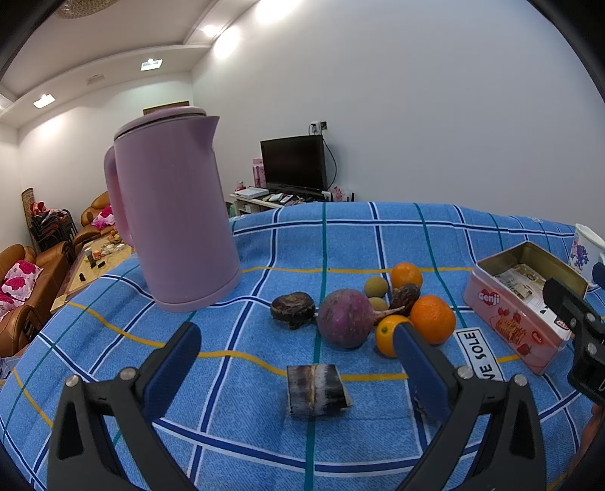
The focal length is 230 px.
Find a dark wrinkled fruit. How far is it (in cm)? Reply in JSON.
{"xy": [293, 307], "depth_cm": 21.0}
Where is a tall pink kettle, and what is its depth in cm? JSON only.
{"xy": [170, 230], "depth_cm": 21.9}
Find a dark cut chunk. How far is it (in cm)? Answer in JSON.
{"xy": [317, 389], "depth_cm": 12.7}
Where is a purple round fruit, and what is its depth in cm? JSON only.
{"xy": [345, 318], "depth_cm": 17.5}
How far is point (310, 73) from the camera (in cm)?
146.2
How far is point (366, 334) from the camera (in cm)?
17.9
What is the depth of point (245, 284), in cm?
29.4
